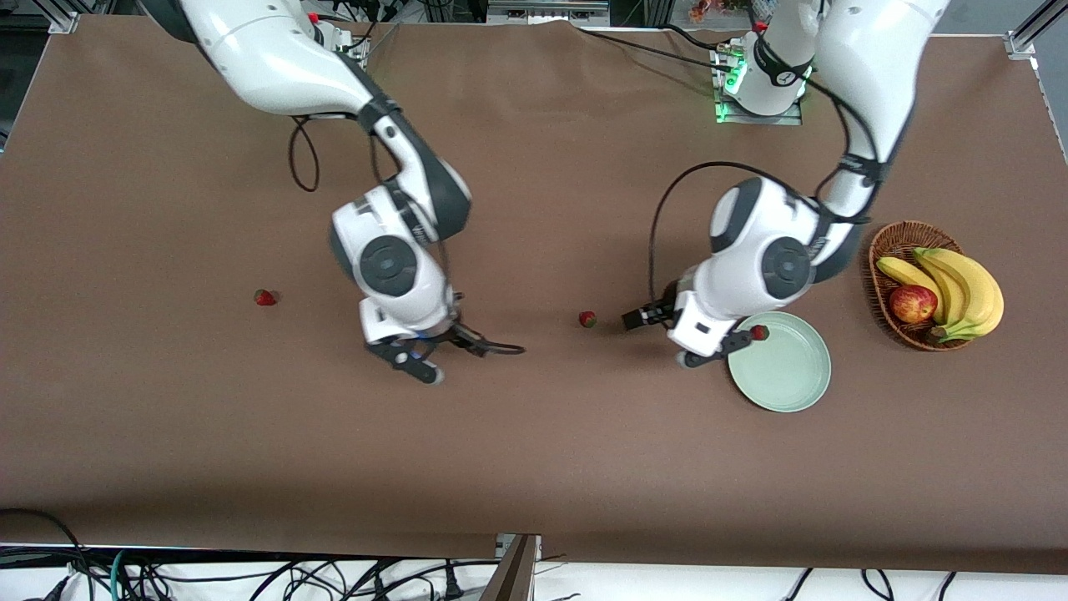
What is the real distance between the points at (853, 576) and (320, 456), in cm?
97.6
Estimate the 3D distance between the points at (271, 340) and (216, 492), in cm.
29.1
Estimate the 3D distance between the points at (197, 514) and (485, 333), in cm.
61.0
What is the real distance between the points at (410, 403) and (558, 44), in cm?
89.1
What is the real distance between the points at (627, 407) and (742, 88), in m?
0.767
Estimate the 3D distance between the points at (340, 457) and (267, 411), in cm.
17.1
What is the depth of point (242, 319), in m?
1.097
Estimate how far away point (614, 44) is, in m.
1.299
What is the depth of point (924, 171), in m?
1.205
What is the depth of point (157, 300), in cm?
111.3
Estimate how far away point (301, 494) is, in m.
0.990
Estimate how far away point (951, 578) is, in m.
0.949
